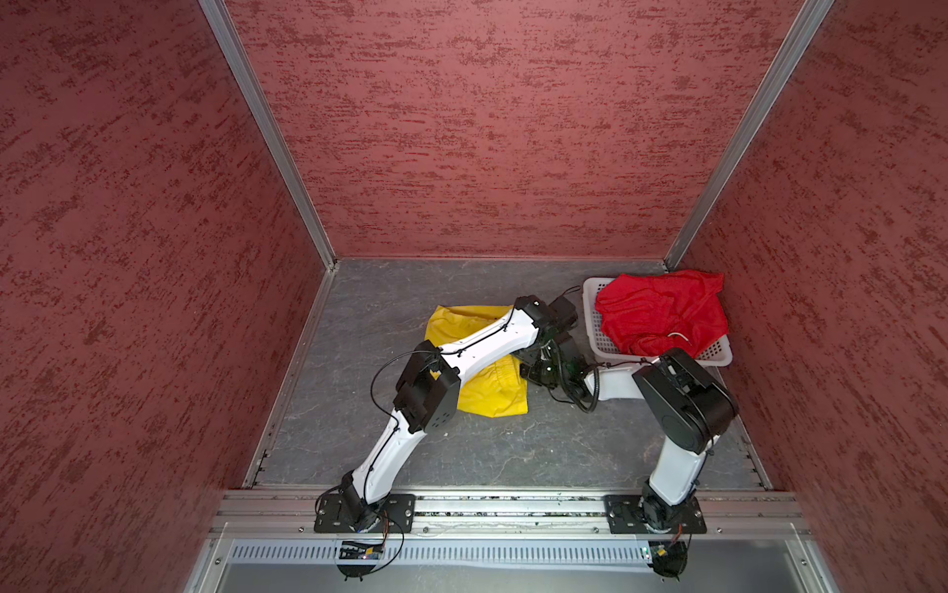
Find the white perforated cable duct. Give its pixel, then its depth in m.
(243, 554), 0.709 m
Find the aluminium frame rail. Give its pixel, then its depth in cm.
(237, 513), 76.1 cm
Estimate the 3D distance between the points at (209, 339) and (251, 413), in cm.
23.6
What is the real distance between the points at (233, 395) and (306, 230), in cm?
54.6
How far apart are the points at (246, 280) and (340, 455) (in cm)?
46.5
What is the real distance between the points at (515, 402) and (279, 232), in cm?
78.0
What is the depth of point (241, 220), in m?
0.826
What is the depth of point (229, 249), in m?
0.779
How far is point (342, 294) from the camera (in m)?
1.142
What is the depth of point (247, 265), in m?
0.845
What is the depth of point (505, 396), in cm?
91.8
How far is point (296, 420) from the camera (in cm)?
88.6
